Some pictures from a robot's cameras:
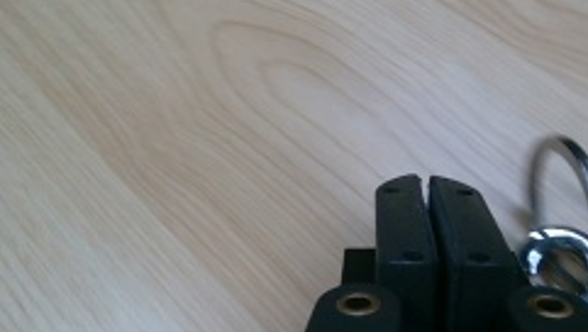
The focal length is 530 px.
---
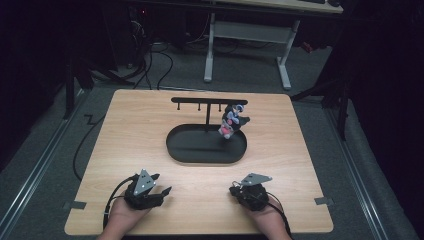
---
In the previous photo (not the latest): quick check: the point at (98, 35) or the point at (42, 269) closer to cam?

It's the point at (42, 269).

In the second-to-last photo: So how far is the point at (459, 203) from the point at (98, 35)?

It comes to 4.7 inches.

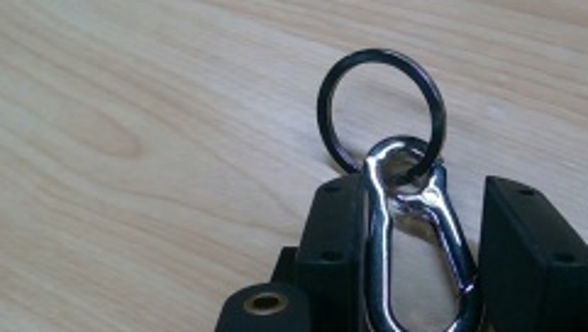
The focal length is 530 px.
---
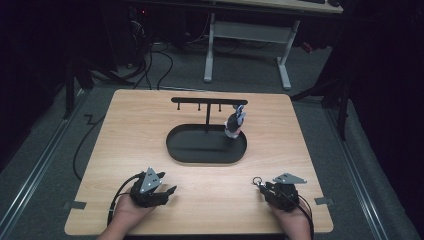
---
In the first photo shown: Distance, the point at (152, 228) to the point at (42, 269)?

About 1.0 inches, straight-line.

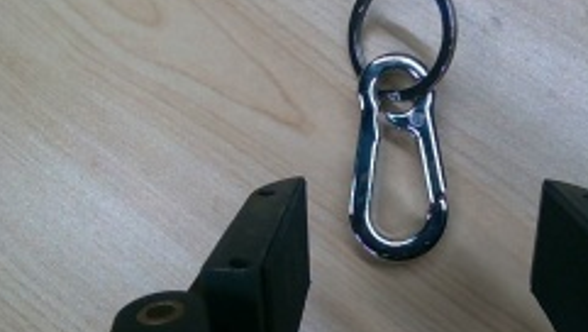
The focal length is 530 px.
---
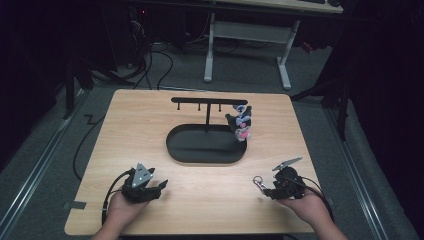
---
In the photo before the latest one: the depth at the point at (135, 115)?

Estimated at 5.7 inches.

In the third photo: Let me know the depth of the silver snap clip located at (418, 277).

About 3.9 inches.

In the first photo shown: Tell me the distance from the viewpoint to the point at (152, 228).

Approximately 5.0 inches.

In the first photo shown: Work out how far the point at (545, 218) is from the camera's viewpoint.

About 4.2 inches.

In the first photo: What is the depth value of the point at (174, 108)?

About 5.7 inches from the camera.

